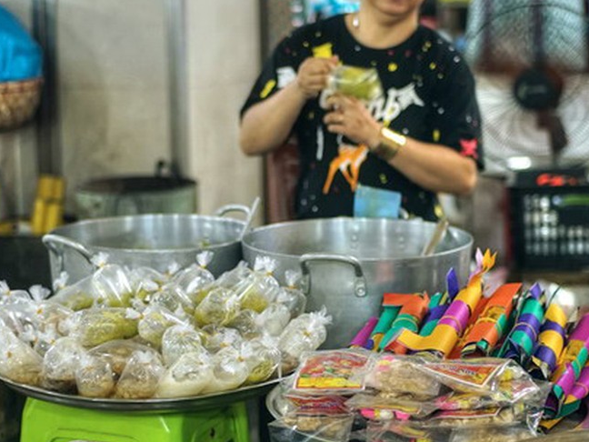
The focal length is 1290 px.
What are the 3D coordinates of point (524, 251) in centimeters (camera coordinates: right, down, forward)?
(89, 12, 497)

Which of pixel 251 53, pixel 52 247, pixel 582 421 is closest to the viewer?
pixel 582 421

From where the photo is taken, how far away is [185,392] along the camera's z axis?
7.25 feet

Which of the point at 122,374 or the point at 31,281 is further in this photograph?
the point at 31,281

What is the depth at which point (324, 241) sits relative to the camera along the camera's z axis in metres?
2.88

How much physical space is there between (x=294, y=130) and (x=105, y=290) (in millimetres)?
998

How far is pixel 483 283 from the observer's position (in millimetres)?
2466

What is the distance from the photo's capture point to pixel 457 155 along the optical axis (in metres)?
3.21

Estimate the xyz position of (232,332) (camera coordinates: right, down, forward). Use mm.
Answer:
(-112, 201, 2326)

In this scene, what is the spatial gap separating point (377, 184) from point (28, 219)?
73.8 inches

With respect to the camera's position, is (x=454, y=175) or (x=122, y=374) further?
(x=454, y=175)

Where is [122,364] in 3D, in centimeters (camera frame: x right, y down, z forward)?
(-30, 25, 227)

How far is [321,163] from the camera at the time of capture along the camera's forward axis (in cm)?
332

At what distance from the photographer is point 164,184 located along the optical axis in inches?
187

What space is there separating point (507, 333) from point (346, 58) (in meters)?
1.17

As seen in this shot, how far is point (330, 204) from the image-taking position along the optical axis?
3.29 meters

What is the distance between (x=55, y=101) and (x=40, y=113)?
72 millimetres

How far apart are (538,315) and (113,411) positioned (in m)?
0.78

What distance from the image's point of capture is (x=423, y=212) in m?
3.31

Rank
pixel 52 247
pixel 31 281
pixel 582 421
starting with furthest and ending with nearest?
pixel 31 281 → pixel 52 247 → pixel 582 421

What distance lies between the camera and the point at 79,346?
229cm

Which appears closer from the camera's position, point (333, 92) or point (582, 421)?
point (582, 421)

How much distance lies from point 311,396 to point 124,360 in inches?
15.7
